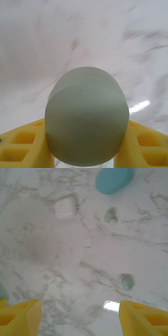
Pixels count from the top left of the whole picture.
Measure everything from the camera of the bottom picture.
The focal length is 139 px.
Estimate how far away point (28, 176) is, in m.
0.415
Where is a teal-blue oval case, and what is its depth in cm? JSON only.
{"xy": [113, 178], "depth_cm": 21.3}
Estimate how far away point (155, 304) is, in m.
0.212
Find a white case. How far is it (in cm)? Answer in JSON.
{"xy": [65, 207], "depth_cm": 29.4}
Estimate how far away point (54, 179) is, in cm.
33.9
